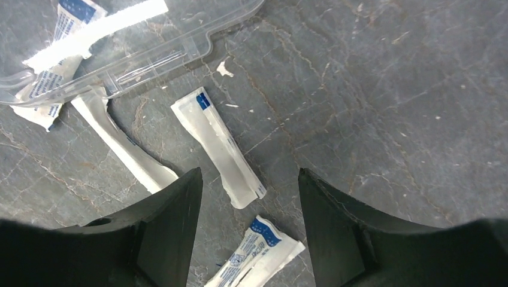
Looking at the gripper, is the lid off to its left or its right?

left

